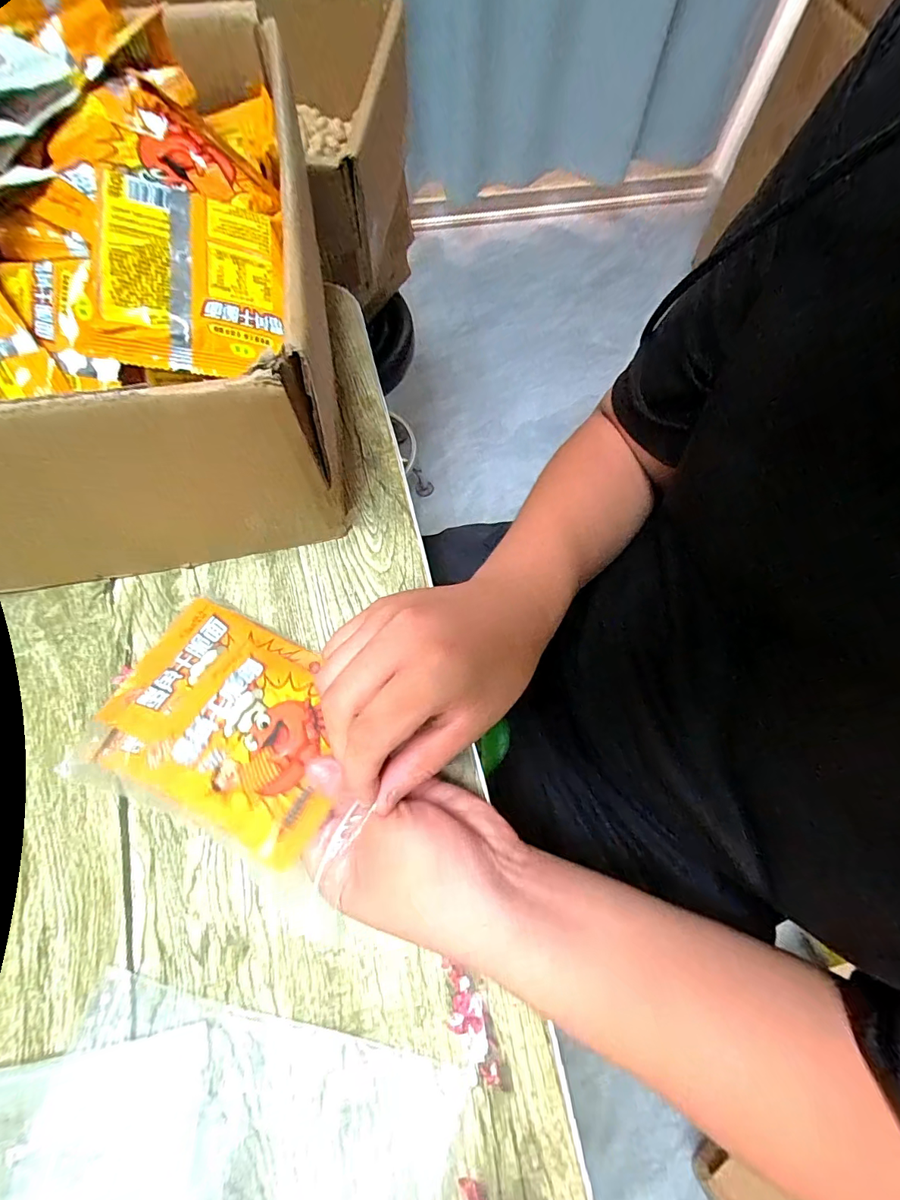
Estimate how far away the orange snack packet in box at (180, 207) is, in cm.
26.4
